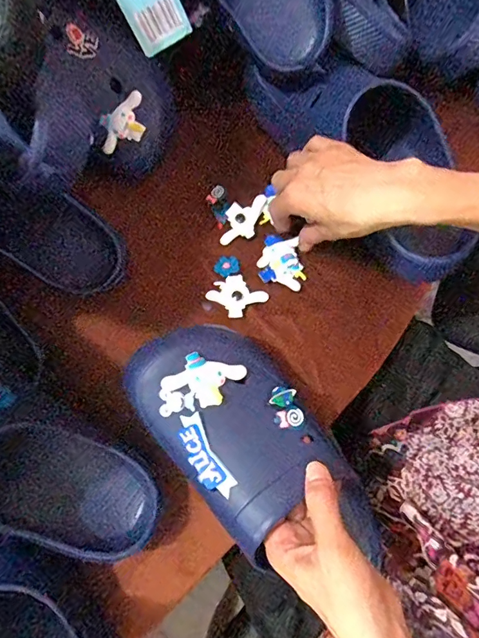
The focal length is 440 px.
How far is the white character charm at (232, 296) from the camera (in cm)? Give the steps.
Edge pixels: (204, 295), (268, 298)
True span ≈ 6.3 cm
Span in pixels = √((268 - 204)² + (298 - 295)²) = 64 px
Distance = focal length · true span / span in pixels = 440 · 6.3 / 64 = 43.3 cm
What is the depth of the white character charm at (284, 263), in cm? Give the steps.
Edge pixels: (295, 237), (295, 292)
True span ≈ 5.5 cm
Span in pixels = 292 - 237 = 55 px
Distance = focal length · true span / span in pixels = 440 · 5.5 / 55 = 44.0 cm
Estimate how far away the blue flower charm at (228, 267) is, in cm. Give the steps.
Edge pixels: (213, 267), (240, 267)
True span ≈ 2.8 cm
Span in pixels = 240 - 213 = 27 px
Distance = focal length · true span / span in pixels = 440 · 2.8 / 27 = 45.6 cm
